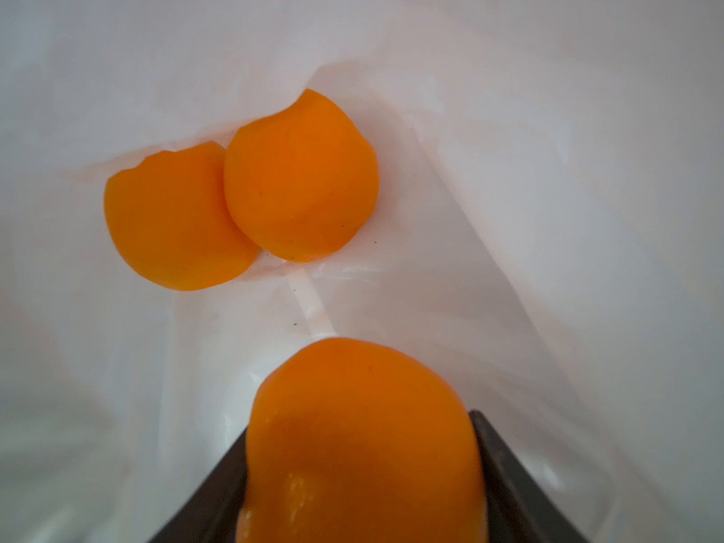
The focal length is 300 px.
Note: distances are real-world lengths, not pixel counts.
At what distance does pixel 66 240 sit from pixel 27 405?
0.423 feet

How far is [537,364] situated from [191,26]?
0.33 meters

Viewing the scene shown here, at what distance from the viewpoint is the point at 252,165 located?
13.4cm

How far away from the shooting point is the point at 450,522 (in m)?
0.07

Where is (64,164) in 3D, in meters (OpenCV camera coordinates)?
(-0.275, -0.094, 0.279)

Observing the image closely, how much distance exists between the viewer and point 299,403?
7.4 centimetres

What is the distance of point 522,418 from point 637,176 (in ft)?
0.35

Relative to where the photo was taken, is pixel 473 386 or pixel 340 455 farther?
pixel 473 386

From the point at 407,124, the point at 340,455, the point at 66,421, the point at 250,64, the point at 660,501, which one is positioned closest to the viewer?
the point at 340,455

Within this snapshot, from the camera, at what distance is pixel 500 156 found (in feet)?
0.48

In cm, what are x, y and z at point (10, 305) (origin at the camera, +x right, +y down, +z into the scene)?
(-32.0, 2.9, 28.0)

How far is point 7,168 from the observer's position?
0.32m

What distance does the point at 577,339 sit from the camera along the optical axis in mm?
129

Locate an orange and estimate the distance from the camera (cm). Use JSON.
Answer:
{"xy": [360, 474], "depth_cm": 6.7}

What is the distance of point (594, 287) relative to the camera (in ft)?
0.42

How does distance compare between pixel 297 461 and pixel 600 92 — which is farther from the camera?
pixel 600 92

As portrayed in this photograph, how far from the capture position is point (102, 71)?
0.907 feet

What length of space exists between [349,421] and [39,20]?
53.9cm
